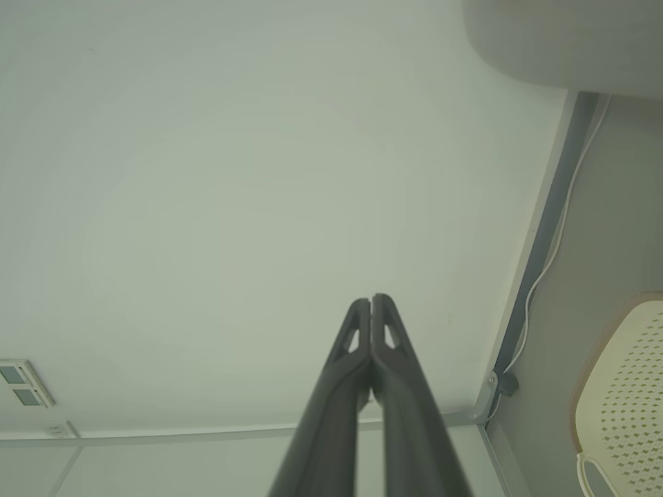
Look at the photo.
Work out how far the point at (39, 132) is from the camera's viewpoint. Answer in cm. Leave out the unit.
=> 52.1
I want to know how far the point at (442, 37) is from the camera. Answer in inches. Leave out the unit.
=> 18.1
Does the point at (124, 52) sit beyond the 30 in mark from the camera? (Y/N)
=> N
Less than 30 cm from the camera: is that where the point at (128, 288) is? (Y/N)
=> N
